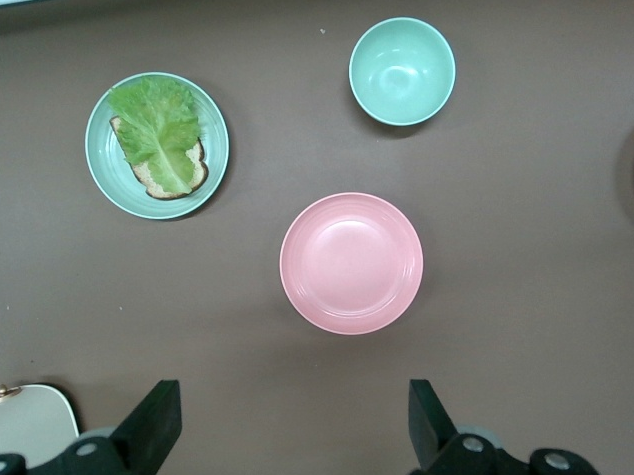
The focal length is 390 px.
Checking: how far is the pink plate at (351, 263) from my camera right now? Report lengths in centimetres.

I'd say 55.5 centimetres.

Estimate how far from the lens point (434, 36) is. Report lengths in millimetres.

496 millimetres, roughly.

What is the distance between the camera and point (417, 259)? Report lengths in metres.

Roughly 0.535 metres from the viewpoint.

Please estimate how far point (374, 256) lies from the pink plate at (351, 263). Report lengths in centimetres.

Looks like 3.4 centimetres.

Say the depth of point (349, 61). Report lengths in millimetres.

Its depth is about 545 millimetres.

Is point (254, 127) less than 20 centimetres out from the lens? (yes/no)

No

